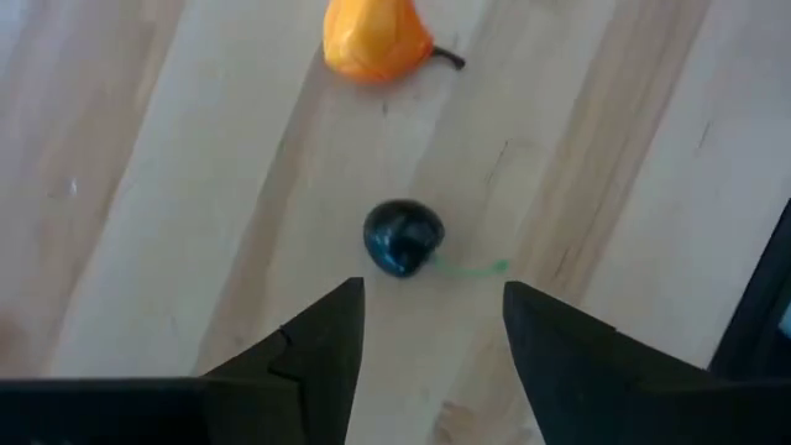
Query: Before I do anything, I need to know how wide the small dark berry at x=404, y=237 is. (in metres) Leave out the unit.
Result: 0.025
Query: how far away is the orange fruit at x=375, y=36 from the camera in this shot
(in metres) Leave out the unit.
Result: 0.114
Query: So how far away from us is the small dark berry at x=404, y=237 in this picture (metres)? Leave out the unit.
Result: 0.129
